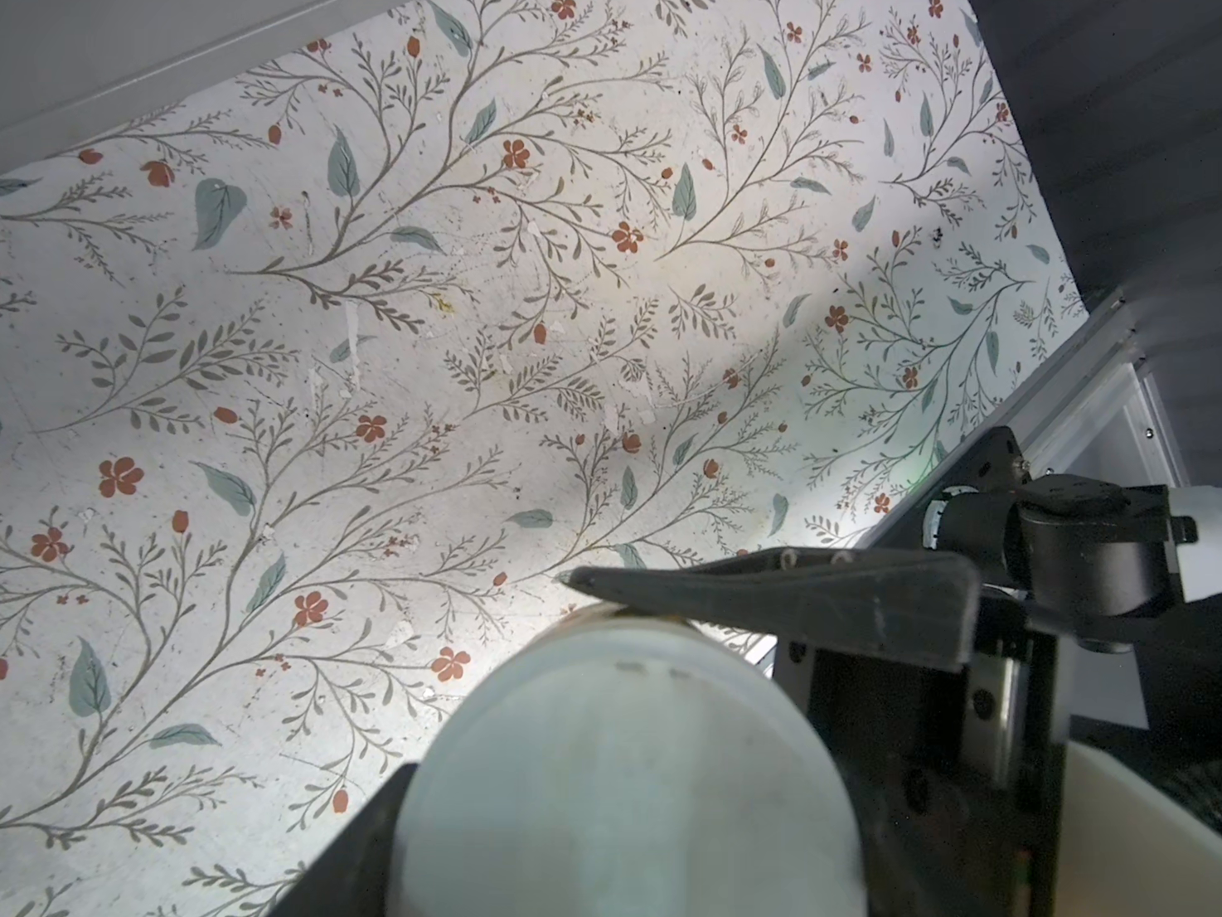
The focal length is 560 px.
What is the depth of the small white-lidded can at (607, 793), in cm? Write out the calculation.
True size ≈ 6.5 cm
Edge pixels: (405, 793), (846, 793)
Size in the image = 846 − 405 = 441 px
Distance = focal length × true size ÷ size in the image = 560 × 6.5 ÷ 441 = 8.3 cm
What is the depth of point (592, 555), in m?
0.329
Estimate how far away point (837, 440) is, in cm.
39.7
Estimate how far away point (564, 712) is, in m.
0.083
